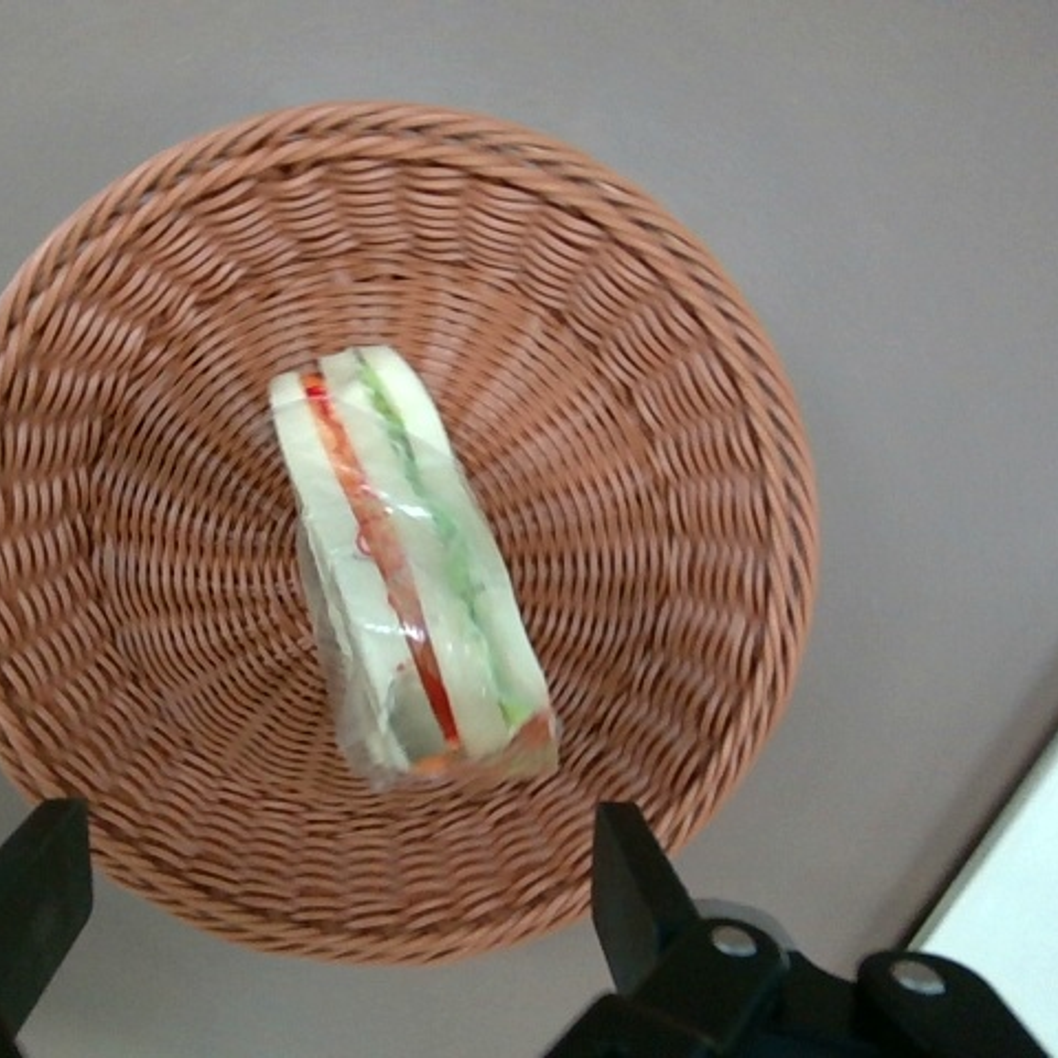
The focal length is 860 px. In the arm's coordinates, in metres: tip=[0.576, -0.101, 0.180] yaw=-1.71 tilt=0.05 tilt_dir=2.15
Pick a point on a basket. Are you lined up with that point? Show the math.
Basket: at (98, 441)
Where the gripper would land: (371, 698)
Gap right in the picture ~ -0.108 m
Gap up in the picture ~ 0.058 m
Picture right, in the arm's axes = (cos(yaw), sin(yaw)) = (cos(-1.71), sin(-1.71)) = (-0.139, -0.990)
Picture up, in the arm's axes = (-sin(yaw), cos(yaw)) = (0.990, -0.139)
Move = gap right * picture right + gap up * picture up = -0.108 * (-0.139, -0.990) + 0.058 * (0.990, -0.139) = (0.072, 0.099) m
New position = tip + move = (0.576, -0.101) + (0.072, 0.099) = (0.648, -0.002) m
Length of the move = sqrt(0.072**2 + 0.099**2) = 0.122 m
Lined up (within 0.02 m)? 0.122 >= 0.02, so no
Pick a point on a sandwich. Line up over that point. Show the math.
Sandwich: at (406, 574)
Where the gripper would land: (371, 698)
Gap right in the picture ~ 0.008 m
Gap up in the picture ~ 0.027 m
Picture right, in the arm's axes = (cos(yaw), sin(yaw)) = (cos(-1.71), sin(-1.71)) = (-0.139, -0.990)
Picture up, in the arm's axes = (-sin(yaw), cos(yaw)) = (0.990, -0.139)
Move = gap right * picture right + gap up * picture up = 0.008 * (-0.139, -0.990) + 0.027 * (0.990, -0.139) = (0.026, -0.012) m
New position = tip + move = (0.576, -0.101) + (0.026, -0.012) = (0.602, -0.113) m
Length of the move = sqrt(0.026**2 + (-0.012)**2) = 0.029 m
Already lined up (within 0.02 m)? 0.029 >= 0.02, so no
